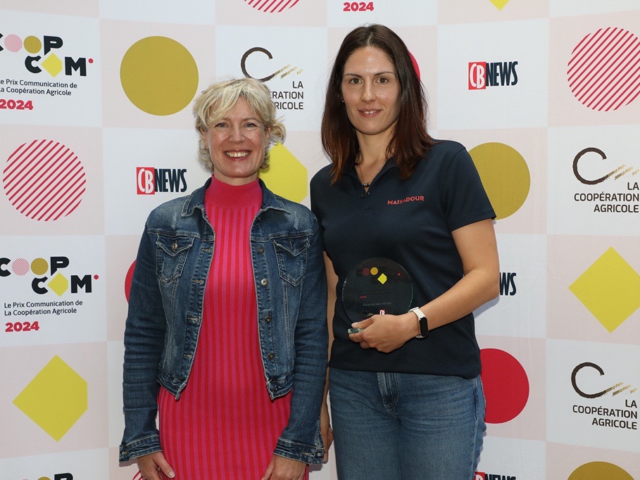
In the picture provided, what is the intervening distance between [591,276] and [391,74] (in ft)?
3.69

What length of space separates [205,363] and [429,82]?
140 centimetres

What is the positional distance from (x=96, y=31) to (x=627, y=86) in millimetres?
1994

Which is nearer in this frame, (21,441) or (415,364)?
(415,364)

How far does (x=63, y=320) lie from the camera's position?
2316mm

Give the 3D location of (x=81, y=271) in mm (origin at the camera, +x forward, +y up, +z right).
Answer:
(2329, -120, -914)

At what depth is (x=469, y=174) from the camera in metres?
1.74

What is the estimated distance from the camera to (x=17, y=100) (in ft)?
7.36

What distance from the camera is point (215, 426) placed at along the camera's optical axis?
181 cm

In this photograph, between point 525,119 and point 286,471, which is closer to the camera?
point 286,471

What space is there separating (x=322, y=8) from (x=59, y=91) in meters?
1.06

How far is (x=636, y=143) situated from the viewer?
2.26 m

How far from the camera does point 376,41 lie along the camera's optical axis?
1877mm

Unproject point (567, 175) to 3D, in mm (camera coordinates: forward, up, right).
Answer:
(2322, 243, 935)

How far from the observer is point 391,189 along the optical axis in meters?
1.82

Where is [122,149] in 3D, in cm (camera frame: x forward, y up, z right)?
(235, 35, -76)

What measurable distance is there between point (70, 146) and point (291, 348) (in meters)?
1.19

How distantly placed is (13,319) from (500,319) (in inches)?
73.3

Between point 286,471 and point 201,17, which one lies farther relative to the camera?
point 201,17

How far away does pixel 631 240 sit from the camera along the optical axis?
2.27 metres

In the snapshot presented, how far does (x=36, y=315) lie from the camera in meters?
2.28
